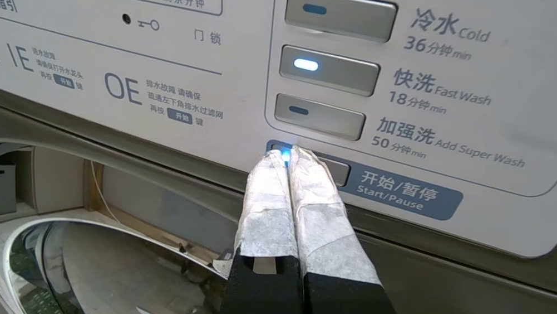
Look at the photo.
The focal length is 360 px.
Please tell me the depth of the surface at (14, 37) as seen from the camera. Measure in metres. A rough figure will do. Approximately 0.14 m.
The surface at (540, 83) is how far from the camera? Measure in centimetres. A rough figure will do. Approximately 9 cm.
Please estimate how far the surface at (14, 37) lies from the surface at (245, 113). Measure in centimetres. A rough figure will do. Approximately 11 cm.
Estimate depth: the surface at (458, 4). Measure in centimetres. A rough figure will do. Approximately 9 cm.
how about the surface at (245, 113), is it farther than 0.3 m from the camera Nope.
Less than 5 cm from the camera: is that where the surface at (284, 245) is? Nope.
